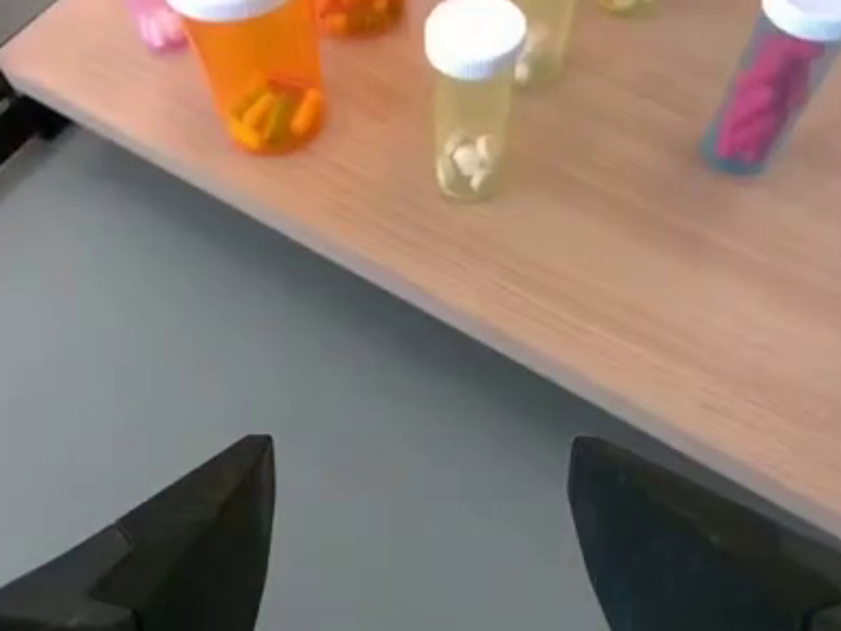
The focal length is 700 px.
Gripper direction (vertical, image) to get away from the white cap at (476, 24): down.
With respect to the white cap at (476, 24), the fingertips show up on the left side of the frame.
